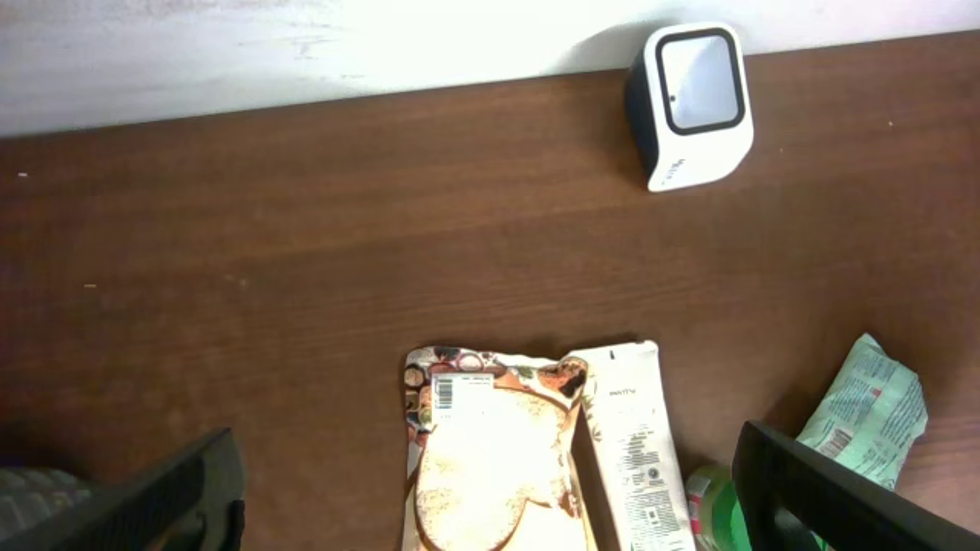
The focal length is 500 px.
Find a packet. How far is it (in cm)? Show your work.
Position in the image: (492, 403)
Opposite edges: (409, 449), (568, 449)
Apparent span = 568 − 409 = 159 px
Actual span ≈ 12.6 cm
Distance = focal length × actual span / apparent span = 500 × 12.6 / 159 = 39.6 cm
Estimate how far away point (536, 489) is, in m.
0.379
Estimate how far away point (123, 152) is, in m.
0.457
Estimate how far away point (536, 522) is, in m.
0.374
